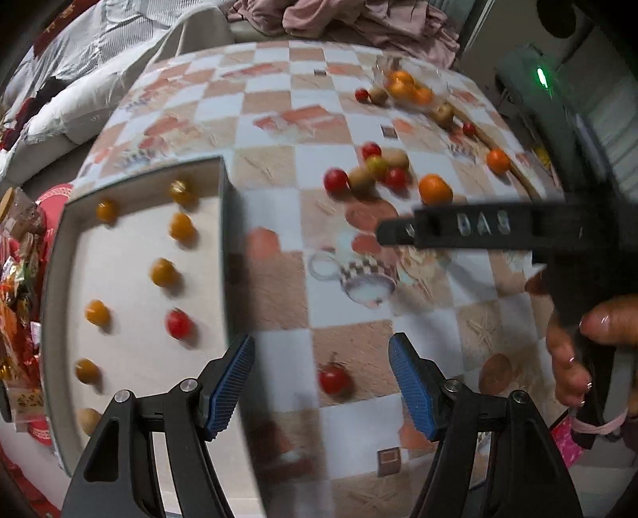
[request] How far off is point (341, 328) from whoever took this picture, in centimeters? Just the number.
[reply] 18.7
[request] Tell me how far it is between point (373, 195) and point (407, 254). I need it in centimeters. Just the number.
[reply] 6.8
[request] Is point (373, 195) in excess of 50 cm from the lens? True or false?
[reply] False
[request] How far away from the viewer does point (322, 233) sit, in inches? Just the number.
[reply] 8.3
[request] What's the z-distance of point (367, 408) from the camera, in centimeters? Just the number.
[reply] 16.8
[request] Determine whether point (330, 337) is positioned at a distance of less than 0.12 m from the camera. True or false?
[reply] False
